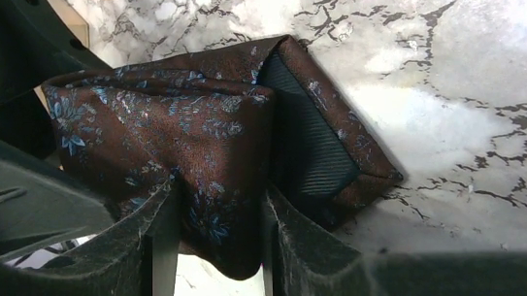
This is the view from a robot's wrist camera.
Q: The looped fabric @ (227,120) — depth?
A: Maybe 11.3 cm.
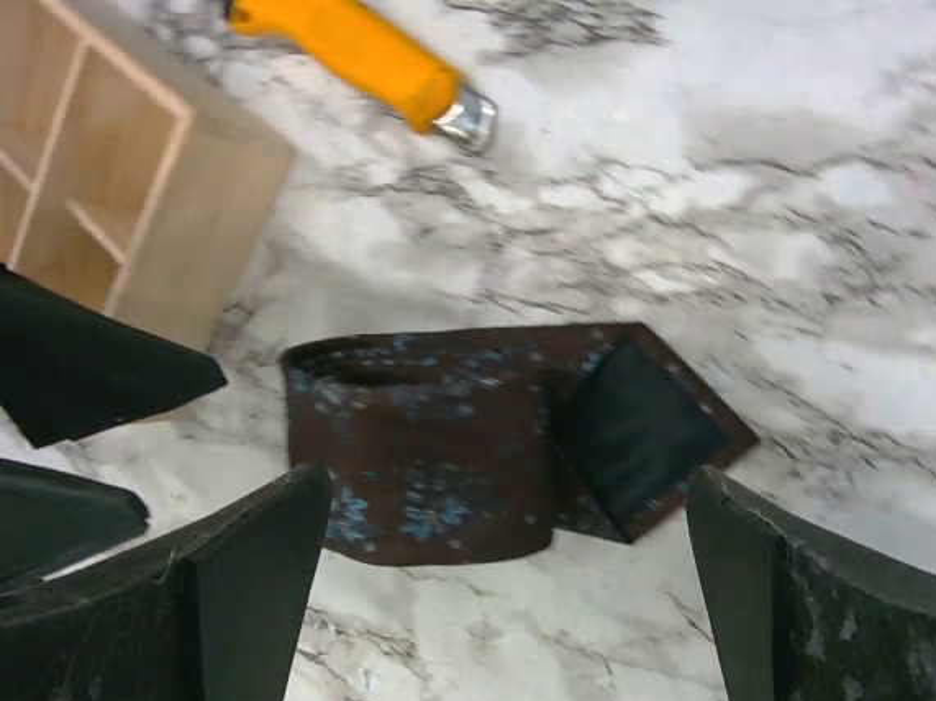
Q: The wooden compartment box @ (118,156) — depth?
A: Maybe 31.1 cm.
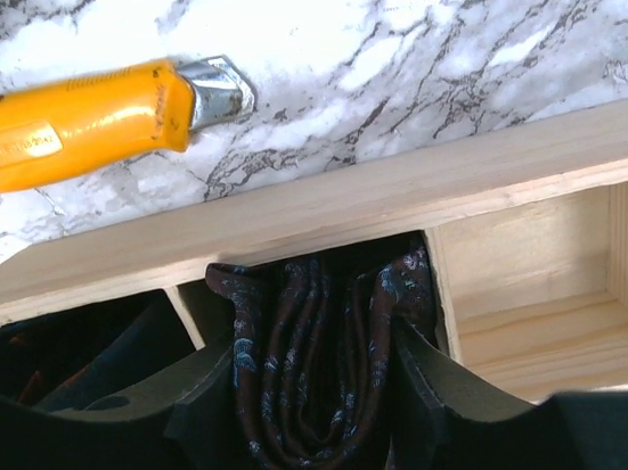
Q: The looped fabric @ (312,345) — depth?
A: Maybe 11.9 cm.
